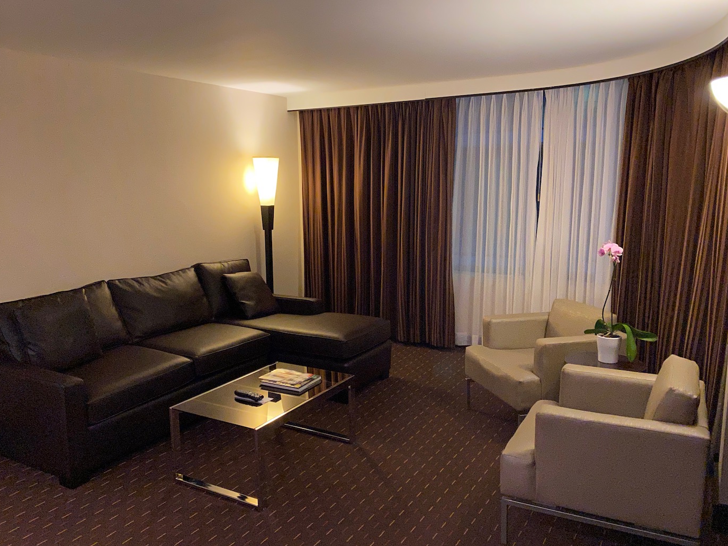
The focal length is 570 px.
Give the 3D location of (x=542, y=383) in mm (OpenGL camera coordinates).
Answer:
(1091, -674, -3494)

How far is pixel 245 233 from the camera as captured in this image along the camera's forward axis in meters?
5.67

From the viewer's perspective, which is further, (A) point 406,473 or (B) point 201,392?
(B) point 201,392

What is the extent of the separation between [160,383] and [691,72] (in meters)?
4.03

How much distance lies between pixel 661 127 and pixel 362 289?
303cm

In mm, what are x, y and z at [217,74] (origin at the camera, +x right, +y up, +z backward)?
(-1186, 1600, -4612)

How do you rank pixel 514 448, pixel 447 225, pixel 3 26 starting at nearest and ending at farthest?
pixel 514 448, pixel 3 26, pixel 447 225

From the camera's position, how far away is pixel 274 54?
12.8ft

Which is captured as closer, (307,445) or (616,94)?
(307,445)

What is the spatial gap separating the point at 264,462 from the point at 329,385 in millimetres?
759

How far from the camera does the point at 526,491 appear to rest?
2497 millimetres

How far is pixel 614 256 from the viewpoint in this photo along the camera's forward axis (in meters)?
3.42

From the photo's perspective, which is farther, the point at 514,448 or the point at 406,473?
the point at 406,473

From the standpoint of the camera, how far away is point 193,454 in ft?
11.1

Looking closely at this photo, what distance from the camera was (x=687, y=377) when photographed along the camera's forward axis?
2.40 metres

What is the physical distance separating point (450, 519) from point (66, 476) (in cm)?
199

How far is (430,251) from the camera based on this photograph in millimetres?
5517

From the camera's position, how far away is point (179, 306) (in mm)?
4429

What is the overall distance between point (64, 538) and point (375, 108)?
444 cm

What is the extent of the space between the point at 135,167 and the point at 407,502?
3.25 m

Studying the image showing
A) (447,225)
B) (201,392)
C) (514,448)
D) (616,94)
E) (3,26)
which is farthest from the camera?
(447,225)

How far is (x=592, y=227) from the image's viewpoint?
481cm

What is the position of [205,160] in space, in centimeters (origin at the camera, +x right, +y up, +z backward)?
(-143, 101, -510)
